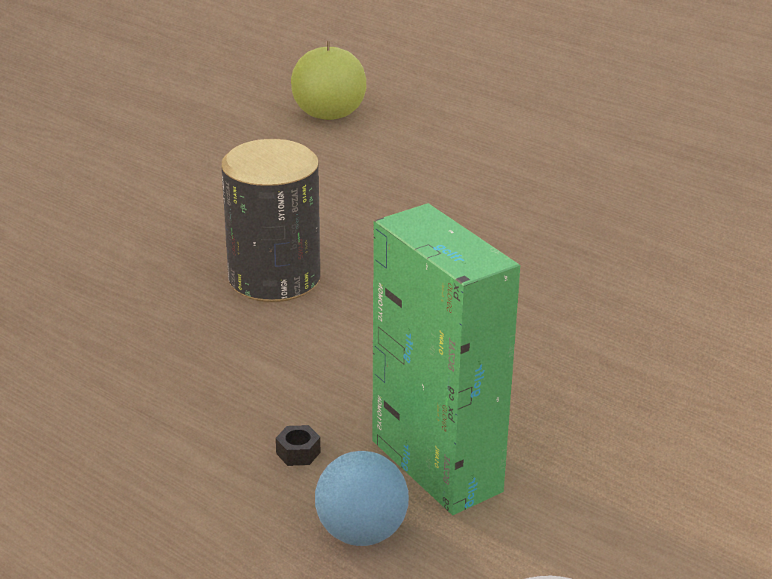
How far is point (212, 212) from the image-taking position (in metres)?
1.168

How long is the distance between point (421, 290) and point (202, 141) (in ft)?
1.854

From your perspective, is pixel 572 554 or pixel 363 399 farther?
pixel 363 399

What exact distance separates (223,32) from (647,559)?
36.95 inches

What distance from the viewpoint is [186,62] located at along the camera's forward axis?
1.460 metres

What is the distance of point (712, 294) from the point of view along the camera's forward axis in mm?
1060

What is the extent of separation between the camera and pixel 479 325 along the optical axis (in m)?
0.765

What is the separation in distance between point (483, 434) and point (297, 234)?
10.72 inches

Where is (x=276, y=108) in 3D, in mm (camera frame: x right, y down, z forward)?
(-112, -185, 1357)

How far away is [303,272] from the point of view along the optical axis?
1.036 m

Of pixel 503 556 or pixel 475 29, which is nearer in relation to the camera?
pixel 503 556

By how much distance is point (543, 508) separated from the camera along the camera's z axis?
2.753 ft

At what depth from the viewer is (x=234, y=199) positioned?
1002 mm

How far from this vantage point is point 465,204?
46.65 inches

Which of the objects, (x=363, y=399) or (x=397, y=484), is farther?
(x=363, y=399)

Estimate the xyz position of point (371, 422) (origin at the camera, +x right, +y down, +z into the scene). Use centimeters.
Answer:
(-1.0, 9.2, 91.3)

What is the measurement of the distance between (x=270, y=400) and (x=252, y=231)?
144mm
